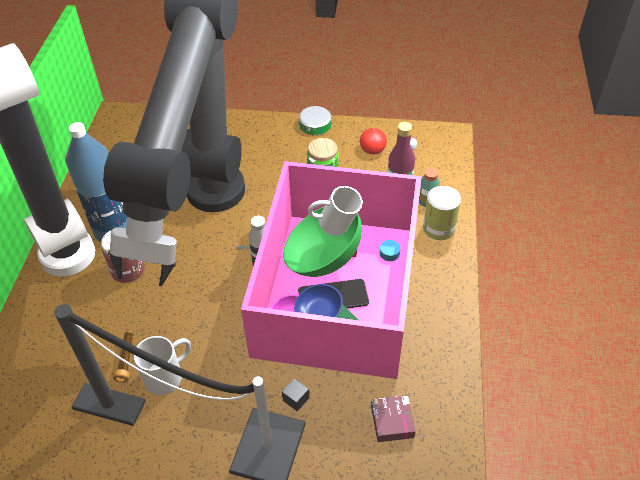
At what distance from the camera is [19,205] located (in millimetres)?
1591

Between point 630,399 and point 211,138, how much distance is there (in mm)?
1486

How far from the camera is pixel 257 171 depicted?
181.2 centimetres

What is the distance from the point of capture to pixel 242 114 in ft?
6.417

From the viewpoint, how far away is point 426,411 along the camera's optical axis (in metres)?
1.380

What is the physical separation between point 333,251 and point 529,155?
158.1cm

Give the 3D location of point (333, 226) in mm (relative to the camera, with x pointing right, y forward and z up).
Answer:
(28, 1503, 28)

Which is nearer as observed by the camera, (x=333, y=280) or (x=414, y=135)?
(x=333, y=280)

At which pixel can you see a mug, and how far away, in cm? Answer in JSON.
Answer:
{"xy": [163, 352], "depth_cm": 142.8}

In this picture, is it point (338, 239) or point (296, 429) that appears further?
point (338, 239)

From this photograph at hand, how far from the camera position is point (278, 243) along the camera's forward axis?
1577 millimetres

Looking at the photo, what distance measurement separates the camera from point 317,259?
157.5 centimetres

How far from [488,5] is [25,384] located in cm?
295.1

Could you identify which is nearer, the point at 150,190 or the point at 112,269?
the point at 150,190

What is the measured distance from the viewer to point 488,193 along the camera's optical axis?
9.004ft

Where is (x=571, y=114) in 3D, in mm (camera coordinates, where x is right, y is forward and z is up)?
(1055, 3035, 526)

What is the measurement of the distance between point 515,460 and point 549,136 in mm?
1426

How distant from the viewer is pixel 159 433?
1359 mm
